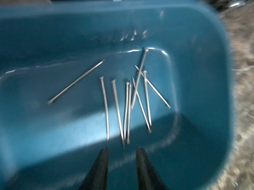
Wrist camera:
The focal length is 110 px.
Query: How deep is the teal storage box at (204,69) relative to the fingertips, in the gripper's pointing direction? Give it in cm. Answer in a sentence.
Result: The approach depth from the fingertips to the teal storage box at (204,69) is about 4.9 cm.
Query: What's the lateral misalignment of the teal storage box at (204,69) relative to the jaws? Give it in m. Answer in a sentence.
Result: The horizontal offset in the image from the tool tip to the teal storage box at (204,69) is 0.087 m to the right.
